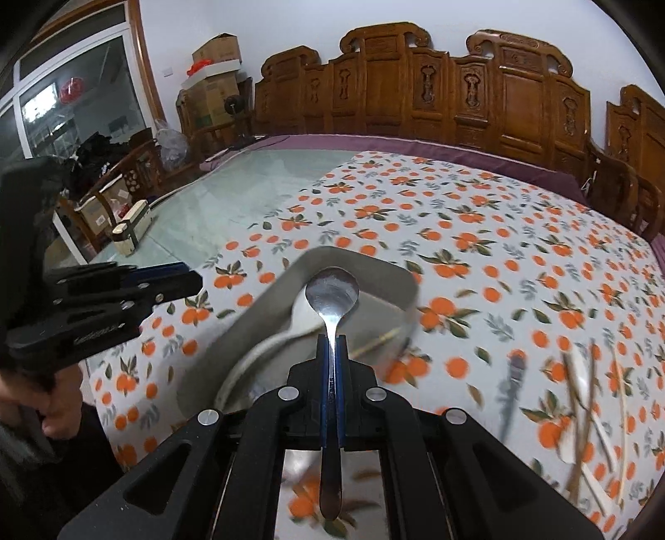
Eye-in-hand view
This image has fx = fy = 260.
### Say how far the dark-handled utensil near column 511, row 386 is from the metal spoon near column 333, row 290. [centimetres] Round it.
18 cm

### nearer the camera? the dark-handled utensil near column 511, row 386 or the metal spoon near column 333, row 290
The metal spoon

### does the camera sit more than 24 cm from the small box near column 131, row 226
Yes

